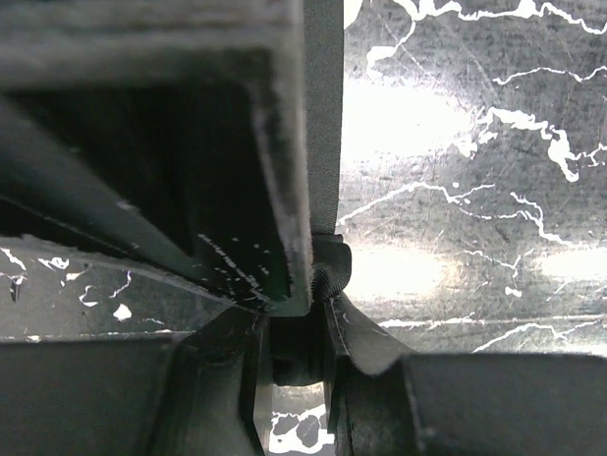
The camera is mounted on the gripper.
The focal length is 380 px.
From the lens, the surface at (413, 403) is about 4 centimetres away.
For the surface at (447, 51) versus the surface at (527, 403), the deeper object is the surface at (447, 51).
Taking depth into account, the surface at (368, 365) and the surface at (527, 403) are 4 centimetres apart.
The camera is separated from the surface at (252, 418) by 7 centimetres.
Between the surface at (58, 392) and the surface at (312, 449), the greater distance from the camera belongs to the surface at (312, 449).
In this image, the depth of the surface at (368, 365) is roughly 6 centimetres.
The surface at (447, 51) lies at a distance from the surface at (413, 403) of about 14 centimetres.
